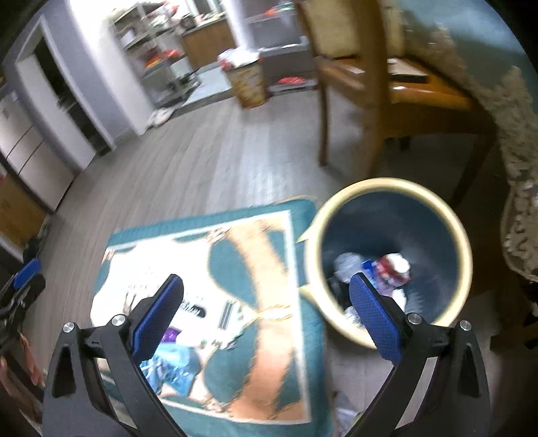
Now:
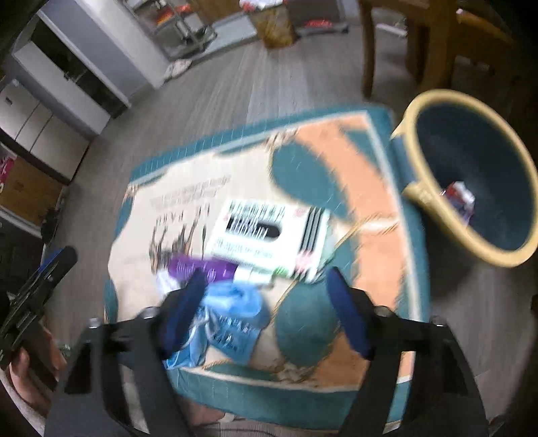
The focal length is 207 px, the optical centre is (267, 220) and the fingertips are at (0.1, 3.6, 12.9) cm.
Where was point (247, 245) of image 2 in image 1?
[186, 320]
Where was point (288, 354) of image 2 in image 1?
[213, 393]
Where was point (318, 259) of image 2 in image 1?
[229, 335]
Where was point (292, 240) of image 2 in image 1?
[213, 321]
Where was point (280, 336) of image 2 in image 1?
[207, 381]
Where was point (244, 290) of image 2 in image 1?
[183, 349]
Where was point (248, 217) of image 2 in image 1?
[188, 300]
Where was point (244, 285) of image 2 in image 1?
[183, 346]
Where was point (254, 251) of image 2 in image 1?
[189, 324]
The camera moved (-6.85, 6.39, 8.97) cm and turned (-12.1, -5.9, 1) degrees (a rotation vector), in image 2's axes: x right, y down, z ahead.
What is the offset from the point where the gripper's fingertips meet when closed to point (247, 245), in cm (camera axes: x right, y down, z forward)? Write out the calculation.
Match in image 1: (186, 320)
Lens distortion: too large to triangulate
Depth by eye ≈ 21.2 cm
Right of the camera = (x − centre x) × depth ÷ focal length = (247 − 267) × 21.2 ÷ 207 = -2.0 cm
Down from the camera = (y − centre y) × depth ÷ focal length = (245 − 220) × 21.2 ÷ 207 = 2.6 cm
Offset = (right, down, depth) − fingertips = (-2.0, 2.6, 21.2) − (0.1, 3.6, 12.9) = (-2.1, -1.0, 8.3) cm
Is that point where the fingertips would close? no
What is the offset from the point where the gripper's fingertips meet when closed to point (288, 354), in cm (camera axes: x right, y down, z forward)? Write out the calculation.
Match in image 1: (213, 393)
Lens distortion: too large to triangulate
Depth by eye ≈ 17.2 cm
Right of the camera ≈ 2.1 cm
Down from the camera ≈ 13.2 cm
Offset = (right, down, depth) − fingertips = (2.1, 13.2, 17.2) − (0.1, 3.6, 12.9) = (2.0, 9.6, 4.3) cm
Is that point where the fingertips would close? no
